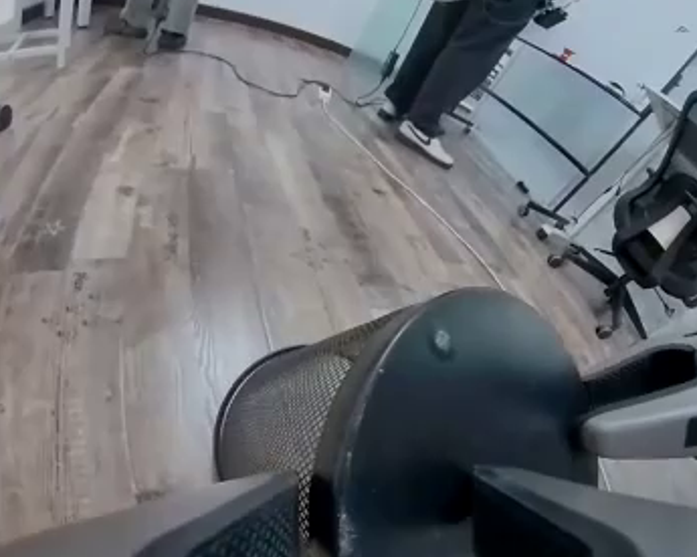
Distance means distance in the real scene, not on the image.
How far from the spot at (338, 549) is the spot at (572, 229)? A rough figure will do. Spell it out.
Seventy-three inches
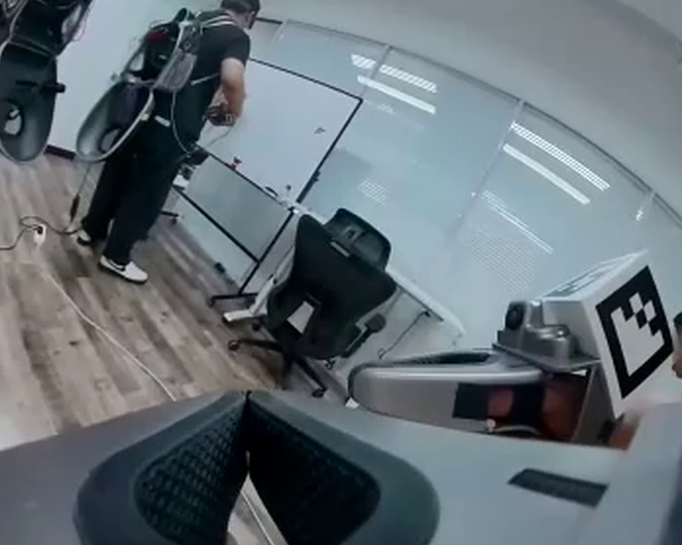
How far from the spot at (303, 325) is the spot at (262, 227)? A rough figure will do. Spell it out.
Thirty-six inches
